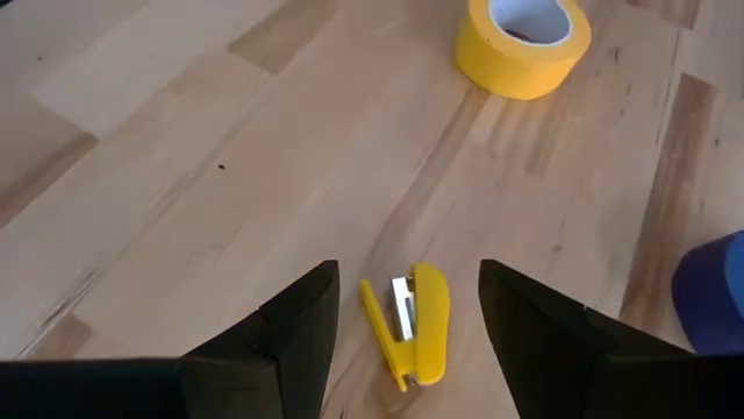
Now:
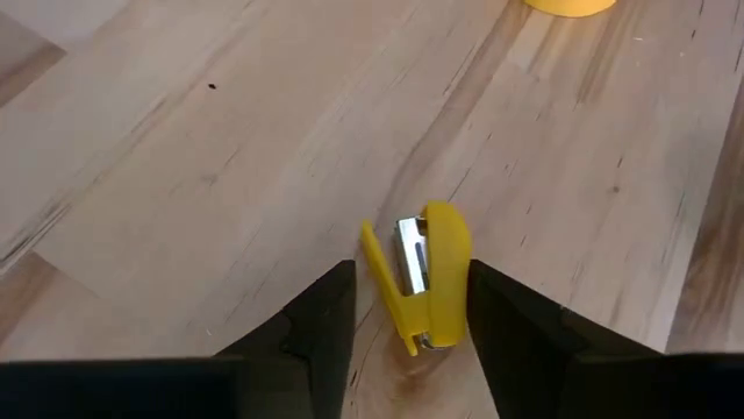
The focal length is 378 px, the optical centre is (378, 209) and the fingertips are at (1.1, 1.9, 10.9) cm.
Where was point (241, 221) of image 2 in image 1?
[245, 284]
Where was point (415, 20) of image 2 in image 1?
[391, 105]
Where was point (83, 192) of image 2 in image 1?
[113, 261]
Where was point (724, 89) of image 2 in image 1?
[647, 160]
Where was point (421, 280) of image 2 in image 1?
[410, 329]
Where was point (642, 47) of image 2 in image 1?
[580, 125]
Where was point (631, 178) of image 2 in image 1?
[571, 238]
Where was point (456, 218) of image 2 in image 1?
[437, 275]
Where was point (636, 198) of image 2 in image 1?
[575, 255]
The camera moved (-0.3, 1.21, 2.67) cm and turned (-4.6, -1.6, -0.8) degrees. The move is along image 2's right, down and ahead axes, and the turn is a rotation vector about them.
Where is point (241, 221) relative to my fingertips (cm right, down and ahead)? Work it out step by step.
In image 1: (245, 284)
Lens distortion: small
Corrected for the turn = (245, 284) rotated by (4.6, 1.6, 0.8) degrees = (258, 251)
Disparity in y = 251 - 221 = 30 px
Pixels from centre = 251 - 209 = 42 px
Depth = (focal length * move down - pixels from centre * move ahead) / disparity = (378 * 1.21 - 42 * 2.67) / 30 = (457.38 - 112.14) / 30 = 345.24 / 30 = 11.5 cm
Right of the camera = (x - centre x) * depth / focal length = (241 - 378) * 11.5 / 378 = -4.2 cm
Down from the camera = (y - centre y) * depth / focal length = (221 - 209) * 11.5 / 378 = 0.4 cm
From the fingertips = (right, down, depth) - fingertips = (-4.2, 0.4, 11.5) - (1.1, 1.9, 10.9) = (-5.3, -1.5, 0.6) cm
Would closing now pinch that exact spot? no
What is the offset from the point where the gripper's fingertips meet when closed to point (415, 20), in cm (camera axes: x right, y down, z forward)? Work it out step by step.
In image 1: (391, 105)
Lens distortion: small
Corrected for the turn = (391, 105) rotated by (4.6, 1.6, 0.8) degrees = (404, 72)
Disparity in y = 72 - 20 = 52 px
Pixels from centre = 72 - 209 = -137 px
Depth = (focal length * move down - pixels from centre * move ahead) / disparity = (378 * 1.21 - (-137) * 2.67) / 52 = (457.38 - (-365.79)) / 52 = 823.17 / 52 = 15.8 cm
Right of the camera = (x - centre x) * depth / focal length = (415 - 378) * 15.8 / 378 = 1.5 cm
Down from the camera = (y - centre y) * depth / focal length = (20 - 209) * 15.8 / 378 = -7.9 cm
From the fingertips = (right, down, depth) - fingertips = (1.5, -7.9, 15.8) - (1.1, 1.9, 10.9) = (0.4, -9.8, 4.9) cm
Would closing now pinch that exact spot? no
